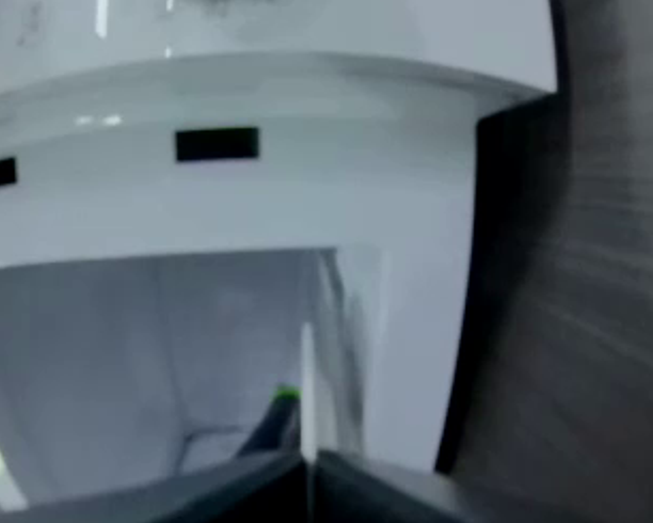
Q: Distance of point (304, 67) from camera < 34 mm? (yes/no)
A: no
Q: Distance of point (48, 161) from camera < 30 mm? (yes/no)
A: no
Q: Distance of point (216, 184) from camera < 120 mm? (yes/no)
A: yes
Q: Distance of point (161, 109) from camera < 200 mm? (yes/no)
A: yes
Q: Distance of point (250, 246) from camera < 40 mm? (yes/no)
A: no
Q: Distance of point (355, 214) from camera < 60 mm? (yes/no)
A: no
